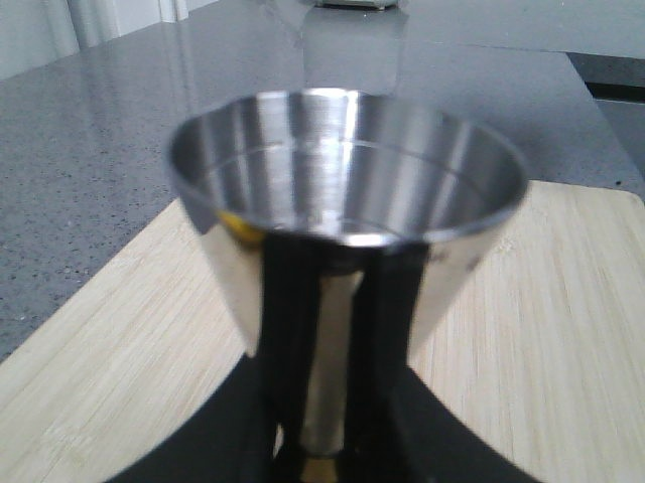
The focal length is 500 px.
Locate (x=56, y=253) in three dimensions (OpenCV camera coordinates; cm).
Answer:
(-15.1, 1.8, 28.5)

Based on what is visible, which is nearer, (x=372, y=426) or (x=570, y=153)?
(x=372, y=426)

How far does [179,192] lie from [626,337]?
216 millimetres

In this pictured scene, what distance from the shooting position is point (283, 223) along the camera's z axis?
0.10 m

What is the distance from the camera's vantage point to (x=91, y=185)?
0.35 metres

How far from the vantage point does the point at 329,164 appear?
10.5cm

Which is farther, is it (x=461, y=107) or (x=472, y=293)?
(x=461, y=107)

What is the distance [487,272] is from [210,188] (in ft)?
0.64

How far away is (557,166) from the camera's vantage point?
395 mm

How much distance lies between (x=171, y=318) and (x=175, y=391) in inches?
1.55

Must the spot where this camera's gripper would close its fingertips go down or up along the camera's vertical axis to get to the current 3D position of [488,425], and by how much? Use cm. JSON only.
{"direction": "down", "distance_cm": 3.9}

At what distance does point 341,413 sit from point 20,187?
350 mm

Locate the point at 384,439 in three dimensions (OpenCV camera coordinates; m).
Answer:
(0.009, 0.030, 0.070)

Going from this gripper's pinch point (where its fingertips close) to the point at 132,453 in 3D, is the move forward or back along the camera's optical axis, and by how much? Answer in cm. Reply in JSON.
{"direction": "forward", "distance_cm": 4.8}

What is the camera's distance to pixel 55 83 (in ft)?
1.78

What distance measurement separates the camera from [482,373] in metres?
0.20

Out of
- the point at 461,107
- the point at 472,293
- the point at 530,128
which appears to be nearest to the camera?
the point at 472,293

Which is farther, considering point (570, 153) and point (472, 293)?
point (570, 153)

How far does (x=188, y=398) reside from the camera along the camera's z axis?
0.596ft

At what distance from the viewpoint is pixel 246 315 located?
68mm

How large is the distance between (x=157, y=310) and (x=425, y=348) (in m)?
0.12

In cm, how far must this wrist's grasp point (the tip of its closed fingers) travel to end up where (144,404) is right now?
9.5

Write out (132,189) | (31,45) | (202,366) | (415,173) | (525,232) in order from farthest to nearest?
(31,45)
(132,189)
(525,232)
(202,366)
(415,173)

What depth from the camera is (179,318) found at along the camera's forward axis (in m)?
0.22

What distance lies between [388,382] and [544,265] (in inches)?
8.26

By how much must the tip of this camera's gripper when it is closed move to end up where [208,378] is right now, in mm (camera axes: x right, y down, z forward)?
(-43, 27, 74)

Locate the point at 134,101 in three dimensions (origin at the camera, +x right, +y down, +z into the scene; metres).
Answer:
(-0.188, -0.120, 0.500)
